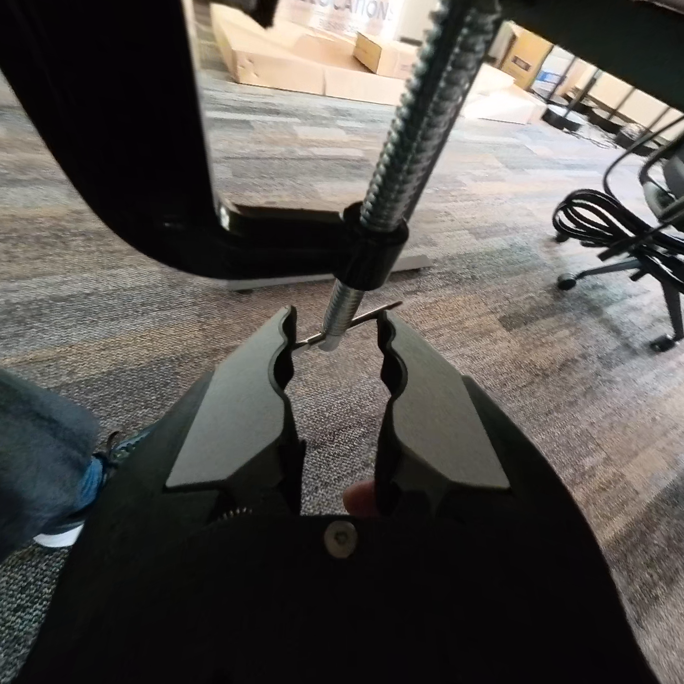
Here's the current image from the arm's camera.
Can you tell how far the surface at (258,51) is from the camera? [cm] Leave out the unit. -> 156.9
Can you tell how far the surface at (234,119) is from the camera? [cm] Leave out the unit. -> 137.0
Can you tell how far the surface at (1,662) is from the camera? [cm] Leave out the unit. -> 39.8
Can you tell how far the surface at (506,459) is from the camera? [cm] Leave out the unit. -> 6.9
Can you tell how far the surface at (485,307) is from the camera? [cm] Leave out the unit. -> 103.0
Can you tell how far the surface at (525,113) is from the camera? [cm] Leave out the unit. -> 240.5
